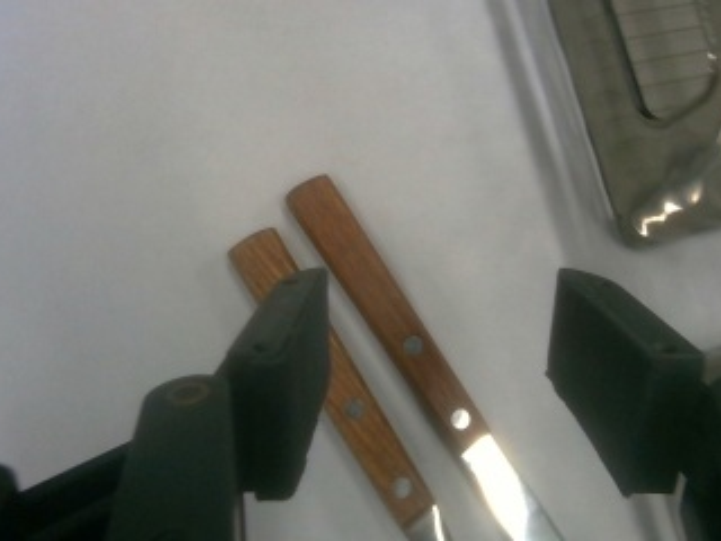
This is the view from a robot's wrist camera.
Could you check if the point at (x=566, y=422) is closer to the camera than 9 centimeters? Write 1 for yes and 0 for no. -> 0
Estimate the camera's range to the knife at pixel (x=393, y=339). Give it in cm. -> 16.0 centimeters
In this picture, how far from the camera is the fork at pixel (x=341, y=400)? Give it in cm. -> 15.5 centimeters
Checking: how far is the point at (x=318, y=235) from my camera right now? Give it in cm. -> 16.0 centimeters
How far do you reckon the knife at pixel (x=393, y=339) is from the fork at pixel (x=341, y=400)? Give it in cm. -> 2.5 centimeters
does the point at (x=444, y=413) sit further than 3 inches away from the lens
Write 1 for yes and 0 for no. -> 1
